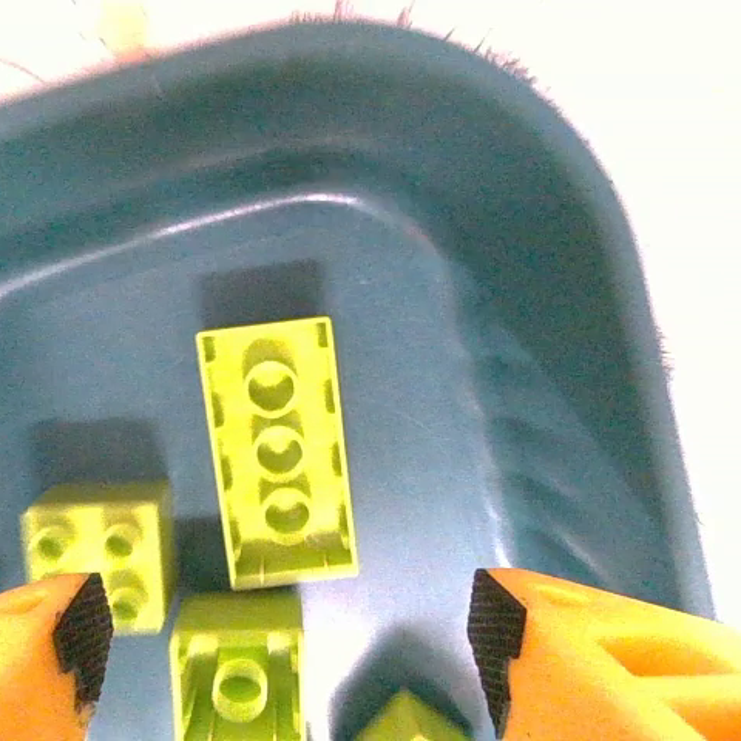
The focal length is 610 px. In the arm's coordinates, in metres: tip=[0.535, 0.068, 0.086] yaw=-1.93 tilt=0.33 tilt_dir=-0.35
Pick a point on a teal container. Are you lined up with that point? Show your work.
Teal container: at (6, 277)
Where the gripper would land: (288, 493)
Gap right in the picture ≈ -0.068 m
Gap up in the picture ≈ 0.053 m
Picture right, in the arm's axes = (cos(yaw), sin(yaw)) = (cos(-1.93), sin(-1.93)) = (-0.352, -0.936)
Picture up, in the arm's axes = (-sin(yaw), cos(yaw)) = (0.936, -0.352)
Move = gap right × picture right + gap up × picture up = -0.068 × (-0.352, -0.936) + 0.053 × (0.936, -0.352) = (0.074, 0.045) m
New position = tip + move = (0.535, 0.068) + (0.074, 0.045) = (0.609, 0.113) m
Length of the move = √(0.074² + 0.045²) = 0.087 m
Lined up (within 0.02 m)? 0.087 ≥ 0.02, so no
